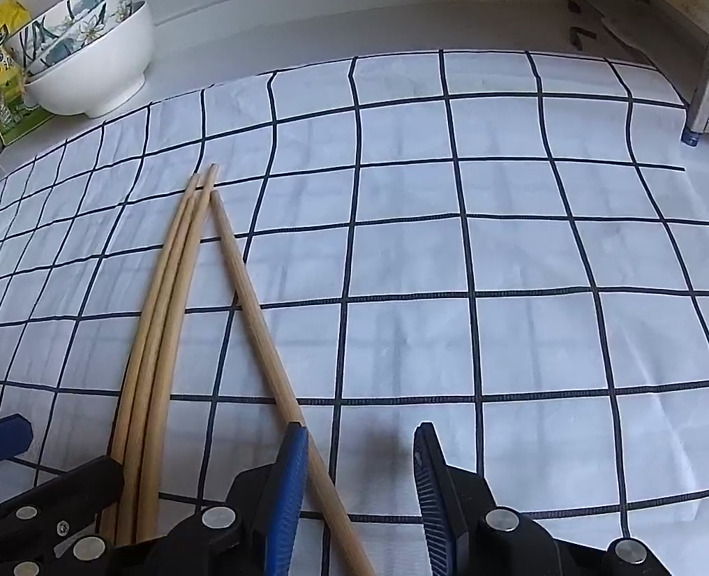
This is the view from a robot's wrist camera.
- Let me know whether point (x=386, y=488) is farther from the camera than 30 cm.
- No
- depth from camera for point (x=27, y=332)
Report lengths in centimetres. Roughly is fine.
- 19 cm, roughly.
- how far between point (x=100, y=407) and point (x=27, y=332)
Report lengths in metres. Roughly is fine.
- Roughly 0.09 m in a straight line.
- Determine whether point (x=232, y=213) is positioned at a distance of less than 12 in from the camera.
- Yes
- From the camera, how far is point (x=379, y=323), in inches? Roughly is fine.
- Looks like 6 in.
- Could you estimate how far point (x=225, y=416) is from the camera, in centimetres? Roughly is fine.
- Point (x=225, y=416) sits about 15 cm away.
